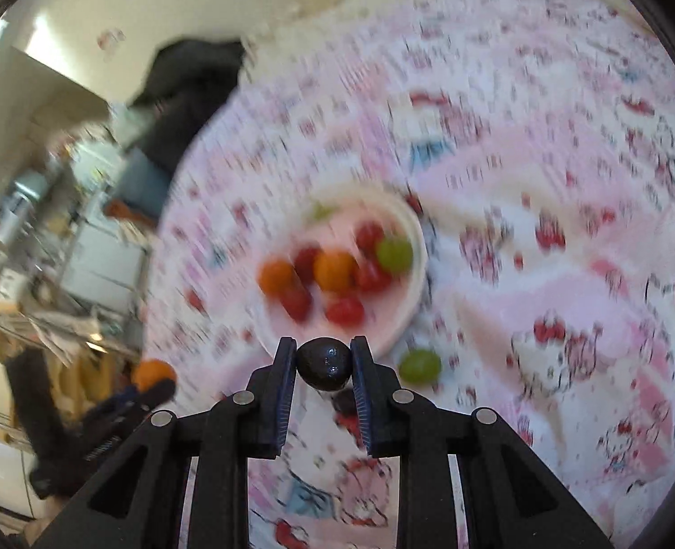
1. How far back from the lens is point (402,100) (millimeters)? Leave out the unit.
304
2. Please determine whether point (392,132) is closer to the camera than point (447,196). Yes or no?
No.
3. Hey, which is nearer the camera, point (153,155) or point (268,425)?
point (268,425)
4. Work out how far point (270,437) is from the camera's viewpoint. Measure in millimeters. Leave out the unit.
63
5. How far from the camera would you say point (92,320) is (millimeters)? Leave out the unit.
1071
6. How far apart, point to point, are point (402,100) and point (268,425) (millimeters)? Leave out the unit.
374
